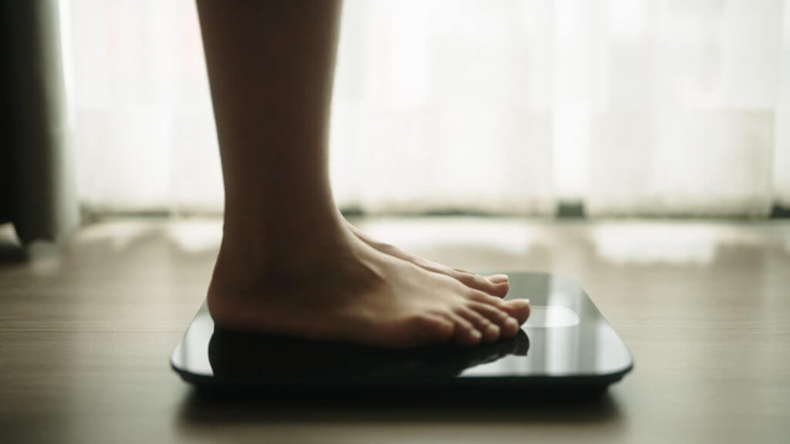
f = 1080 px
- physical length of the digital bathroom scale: 29 centimeters.
